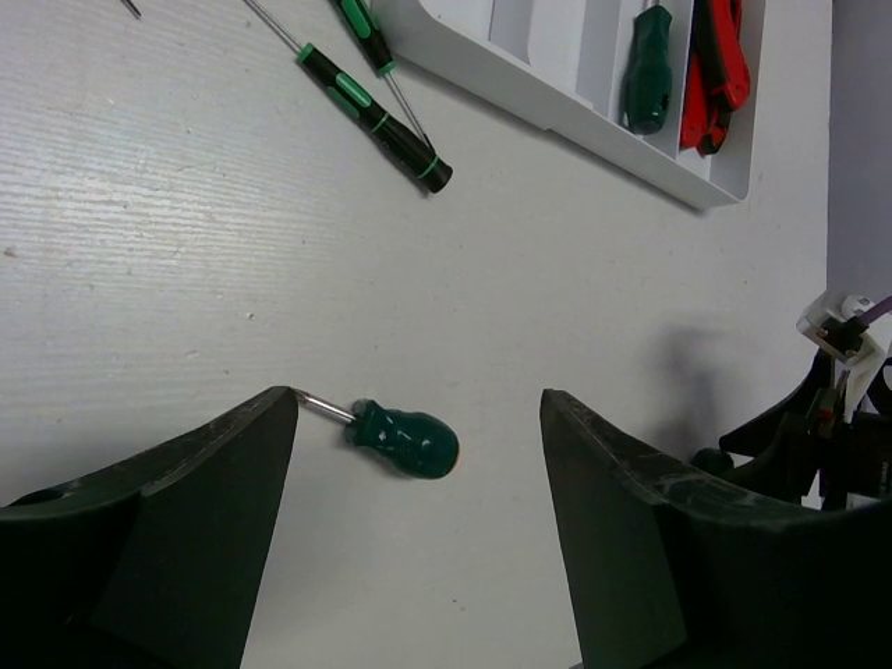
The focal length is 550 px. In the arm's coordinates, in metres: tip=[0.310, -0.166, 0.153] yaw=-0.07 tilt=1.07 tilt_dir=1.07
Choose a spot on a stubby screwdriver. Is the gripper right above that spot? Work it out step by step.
Stubby screwdriver: pixel (404, 439)
Going straight down, the gripper lands at: (252, 383)
Gap right in the picture: about 0.069 m
Gap up in the picture: about -0.028 m
Picture right, in the arm's axes = (cos(yaw), sin(yaw)) = (cos(-0.07), sin(-0.07)) = (0.998, -0.070)
Picture up, in the arm's axes = (-sin(yaw), cos(yaw)) = (0.070, 0.998)
Move = gap right * picture right + gap up * picture up = 0.069 * (0.998, -0.070) + (-0.028) * (0.070, 0.998) = (0.067, -0.033) m
Target = tip + move = (0.310, -0.166) + (0.067, -0.033) = (0.377, -0.199) m
Distance to move = sqrt(0.067^2 + (-0.033)^2) = 0.075 m
Lined up (within 0.02 m)? 0.075 >= 0.02, so no
